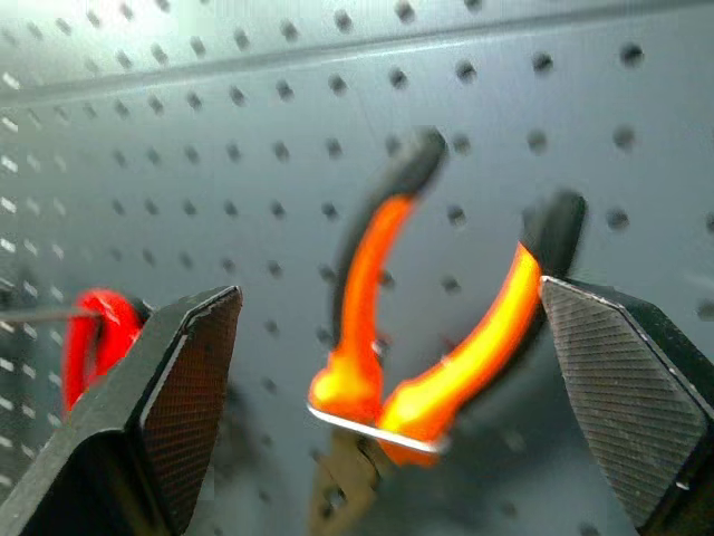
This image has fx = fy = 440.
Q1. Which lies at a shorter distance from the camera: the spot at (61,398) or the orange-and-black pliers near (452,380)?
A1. The orange-and-black pliers near (452,380) is the nearer one.

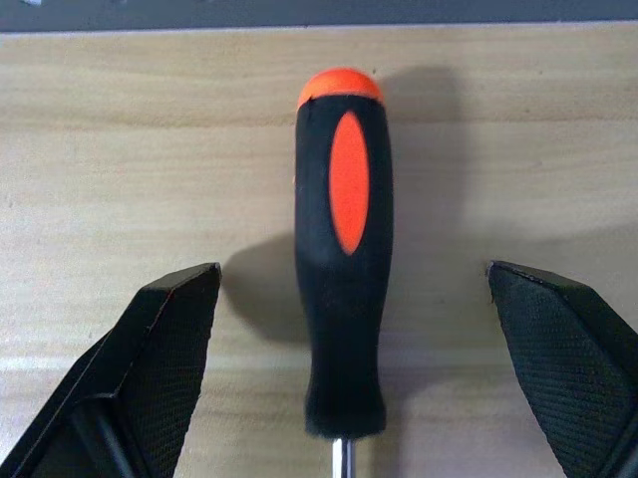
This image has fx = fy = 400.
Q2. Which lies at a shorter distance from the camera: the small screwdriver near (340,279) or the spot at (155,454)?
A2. The spot at (155,454) is the nearer one.

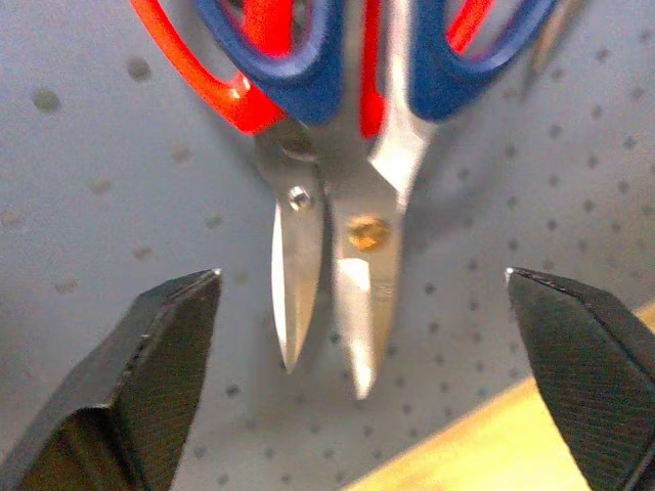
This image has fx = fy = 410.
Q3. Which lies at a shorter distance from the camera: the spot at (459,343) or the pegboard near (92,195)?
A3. The pegboard near (92,195) is the nearer one.

